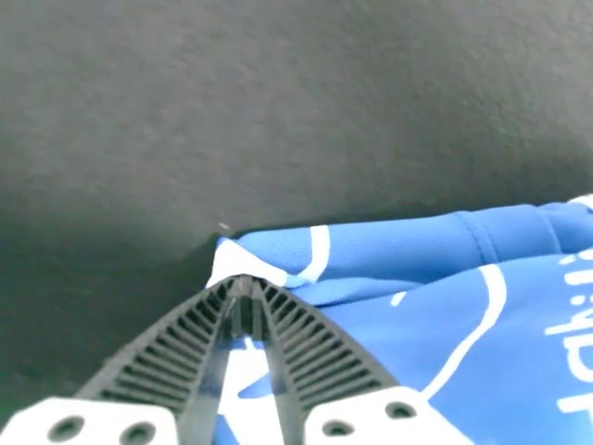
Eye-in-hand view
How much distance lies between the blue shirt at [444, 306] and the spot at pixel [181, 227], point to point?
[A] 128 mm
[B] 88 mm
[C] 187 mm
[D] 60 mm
B
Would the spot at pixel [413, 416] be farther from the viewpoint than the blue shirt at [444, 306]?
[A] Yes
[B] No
B
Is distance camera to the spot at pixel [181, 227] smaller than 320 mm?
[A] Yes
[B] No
A
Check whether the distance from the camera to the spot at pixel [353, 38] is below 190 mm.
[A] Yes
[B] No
A
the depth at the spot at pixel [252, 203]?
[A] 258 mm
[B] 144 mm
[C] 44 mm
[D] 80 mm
B
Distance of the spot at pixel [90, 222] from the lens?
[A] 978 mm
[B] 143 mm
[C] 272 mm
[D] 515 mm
B
